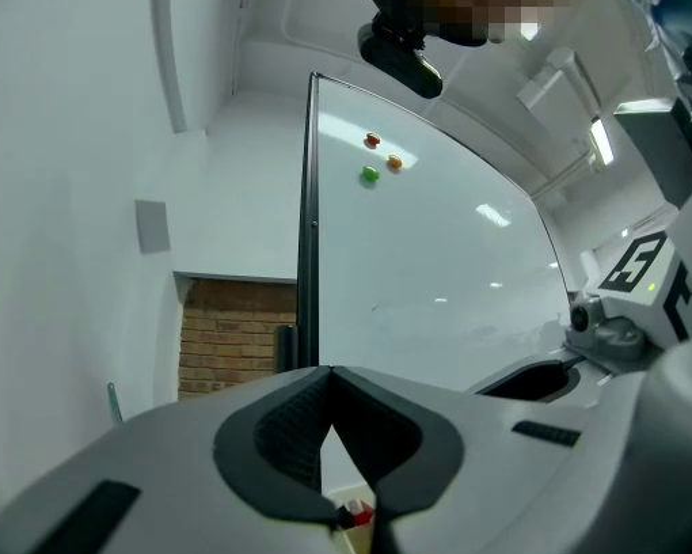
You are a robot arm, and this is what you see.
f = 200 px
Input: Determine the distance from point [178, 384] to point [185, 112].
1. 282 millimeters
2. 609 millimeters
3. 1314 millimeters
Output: 3. 1314 millimeters
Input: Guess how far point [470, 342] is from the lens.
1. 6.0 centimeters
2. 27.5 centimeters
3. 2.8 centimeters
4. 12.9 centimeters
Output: 2. 27.5 centimeters
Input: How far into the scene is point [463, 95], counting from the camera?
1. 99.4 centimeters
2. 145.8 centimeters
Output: 2. 145.8 centimeters
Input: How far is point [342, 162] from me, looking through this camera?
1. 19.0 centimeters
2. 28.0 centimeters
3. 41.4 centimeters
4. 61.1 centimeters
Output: 2. 28.0 centimeters
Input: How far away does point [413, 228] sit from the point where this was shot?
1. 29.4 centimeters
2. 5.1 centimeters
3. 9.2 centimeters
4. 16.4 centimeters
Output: 1. 29.4 centimeters
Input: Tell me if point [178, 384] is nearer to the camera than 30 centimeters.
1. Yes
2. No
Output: 2. No
